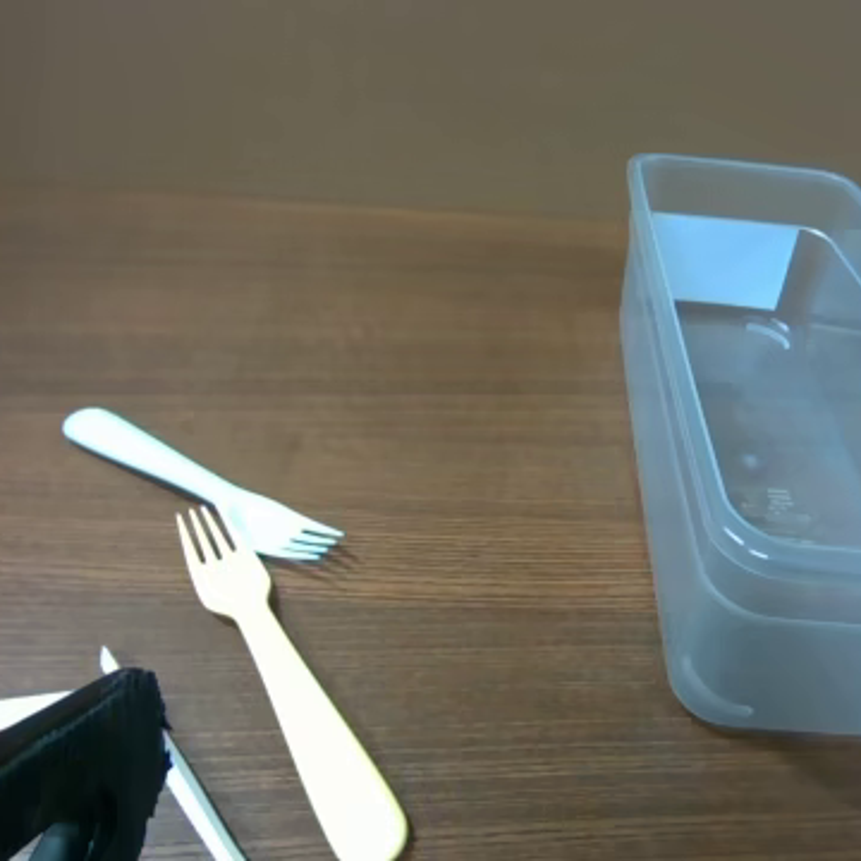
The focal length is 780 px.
<question>With the camera's rightward direction counted as positive, is the sideways correction the gripper needs to line up with the cream fork seen at <350, 792> positive or negative? Return JSON.</question>
<answer>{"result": "negative"}</answer>
<question>Counting pixel rows from the top of the image, which of the white plastic fork seen at <285, 536> or the cream fork seen at <350, 792> has the lower row index? Return JSON.</question>
<answer>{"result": "the white plastic fork"}</answer>
